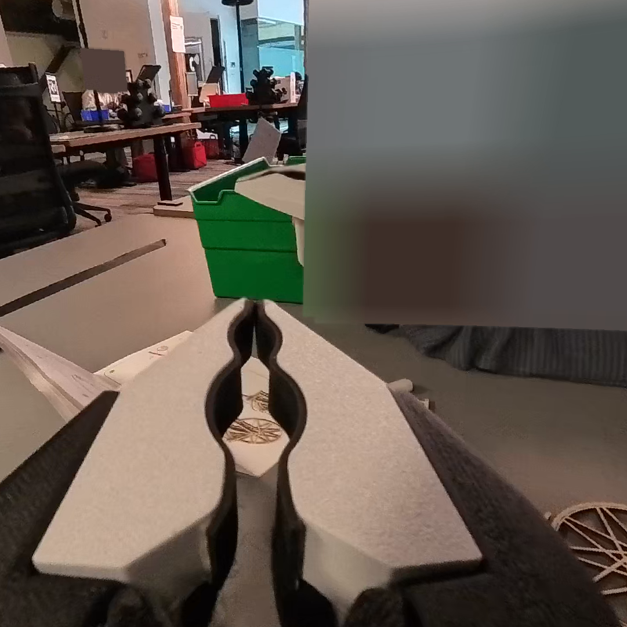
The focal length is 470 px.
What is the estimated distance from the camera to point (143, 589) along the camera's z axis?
0.057 metres

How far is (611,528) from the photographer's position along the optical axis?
0.208m

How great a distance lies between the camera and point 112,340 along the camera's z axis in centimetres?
36.5

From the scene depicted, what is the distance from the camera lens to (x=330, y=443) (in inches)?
3.28

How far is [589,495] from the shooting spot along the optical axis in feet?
0.740

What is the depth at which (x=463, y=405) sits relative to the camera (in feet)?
0.964

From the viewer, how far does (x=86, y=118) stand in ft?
15.771

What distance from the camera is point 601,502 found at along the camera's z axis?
0.730ft

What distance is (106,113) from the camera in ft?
14.209
